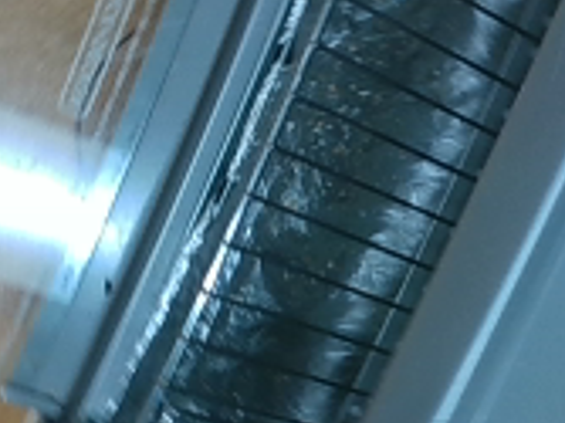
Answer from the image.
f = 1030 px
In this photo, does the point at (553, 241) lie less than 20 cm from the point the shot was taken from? Nope
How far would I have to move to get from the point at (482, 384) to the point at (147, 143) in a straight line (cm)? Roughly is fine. 18 cm
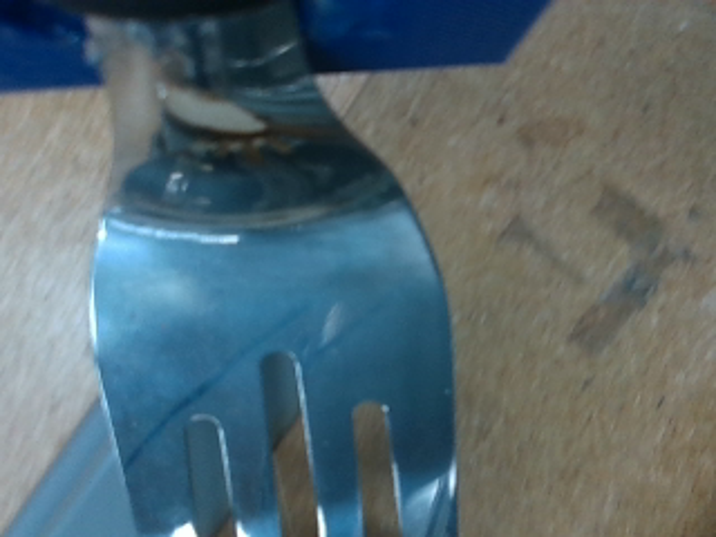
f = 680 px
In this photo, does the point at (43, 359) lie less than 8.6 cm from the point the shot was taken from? Nope
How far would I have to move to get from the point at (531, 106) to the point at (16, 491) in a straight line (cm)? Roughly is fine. 16 cm
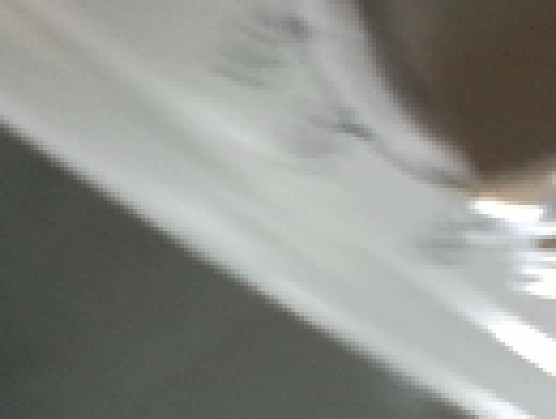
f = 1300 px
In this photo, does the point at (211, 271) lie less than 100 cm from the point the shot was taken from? Yep
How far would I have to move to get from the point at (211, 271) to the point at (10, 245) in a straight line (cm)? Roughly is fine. 8 cm
